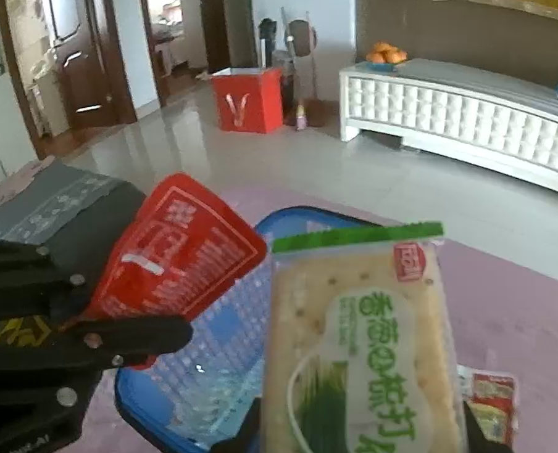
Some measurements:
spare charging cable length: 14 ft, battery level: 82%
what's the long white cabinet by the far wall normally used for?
storage, or as a TV stand

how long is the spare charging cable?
14 ft

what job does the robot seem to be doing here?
moving packaged snacks in or out of a basket

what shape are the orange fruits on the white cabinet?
They're roughly round, like small balls.

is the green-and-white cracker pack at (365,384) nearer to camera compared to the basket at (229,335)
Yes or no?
Yes

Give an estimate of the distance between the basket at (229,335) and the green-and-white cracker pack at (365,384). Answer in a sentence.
Measured point to point, the basket at (229,335) and the green-and-white cracker pack at (365,384) are 28.9 cm apart.

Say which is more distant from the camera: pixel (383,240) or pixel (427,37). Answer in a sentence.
Comparing pixel (383,240) with pixel (427,37), the object at greater depth is pixel (427,37).

